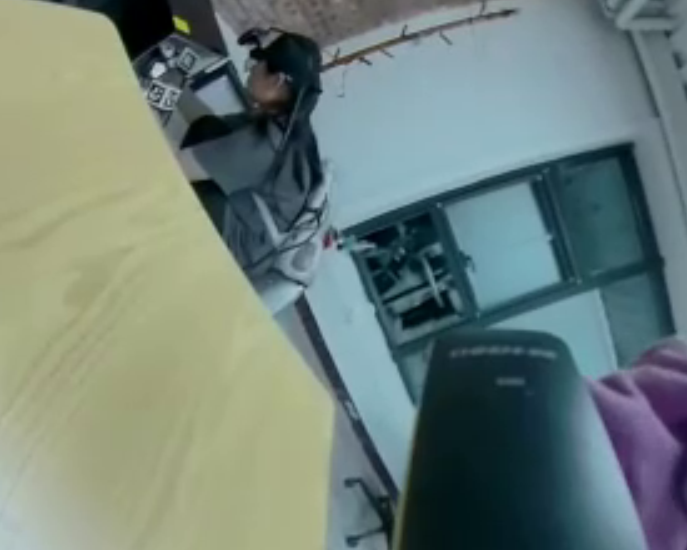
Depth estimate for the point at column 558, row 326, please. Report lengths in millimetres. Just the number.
2448
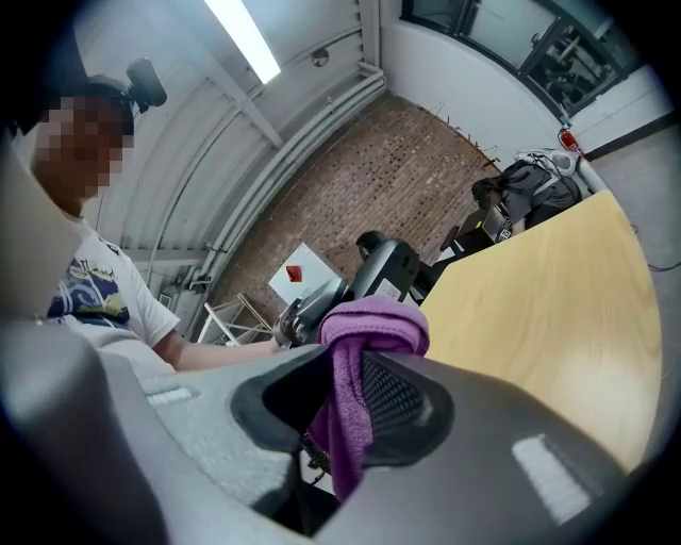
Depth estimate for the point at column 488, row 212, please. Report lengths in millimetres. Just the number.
1089
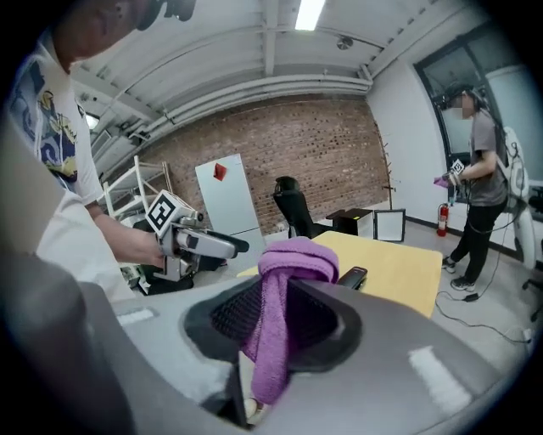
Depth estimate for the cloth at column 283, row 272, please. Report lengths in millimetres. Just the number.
101
